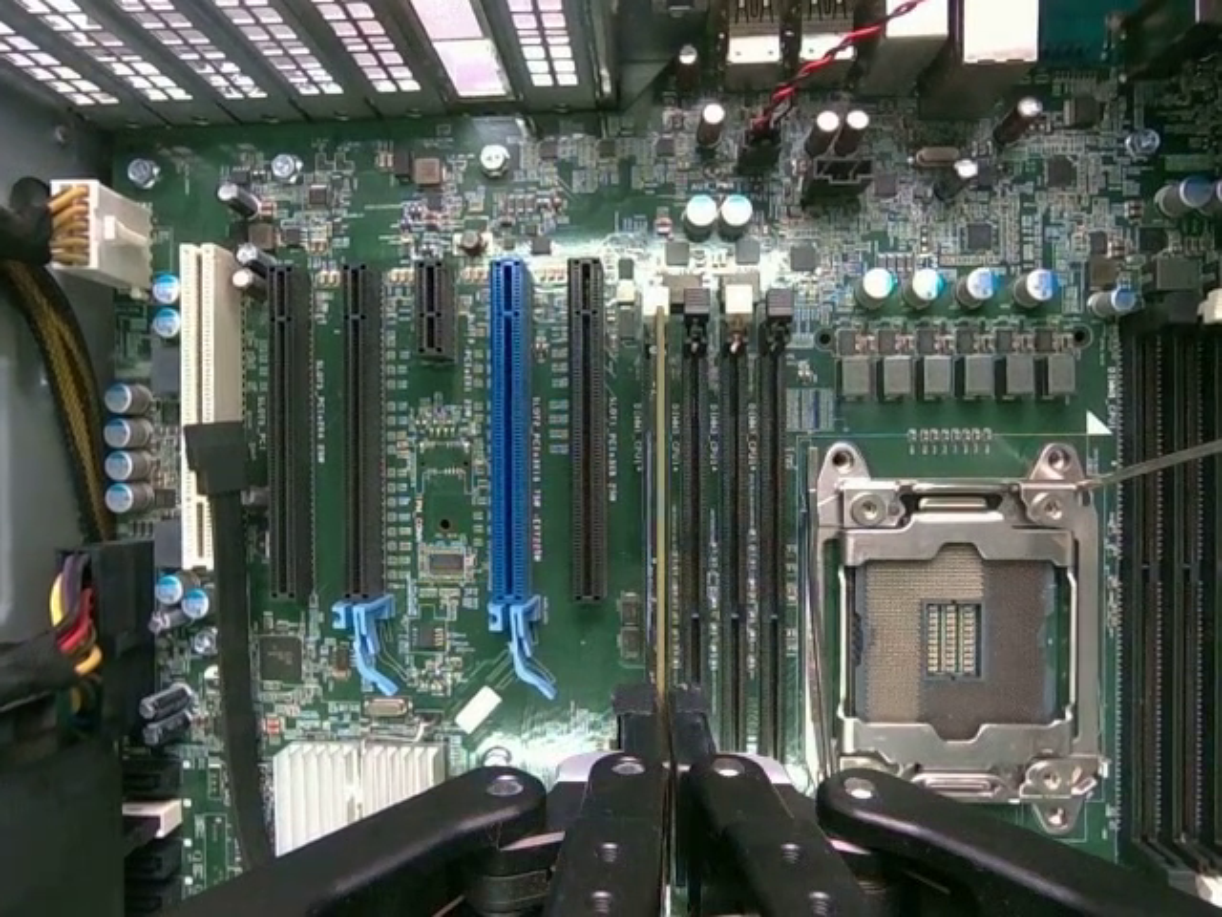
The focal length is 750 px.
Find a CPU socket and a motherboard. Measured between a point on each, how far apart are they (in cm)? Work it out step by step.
CPU socket: pixel (957, 587), depth ~ 19.5 cm
Motherboard: pixel (608, 402), depth ~ 20.3 cm
Offset across the image ~ 10.3 cm
Depth offset = 20.3 - 19.5 = 0.8 cm
Distance = sqrt(offset across the image**2 + depth offset**2) = sqrt(10.3**2 + 0.8**2) = 10.3 cm
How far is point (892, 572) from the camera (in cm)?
19.6
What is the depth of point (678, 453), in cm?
20.1
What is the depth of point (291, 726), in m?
0.21
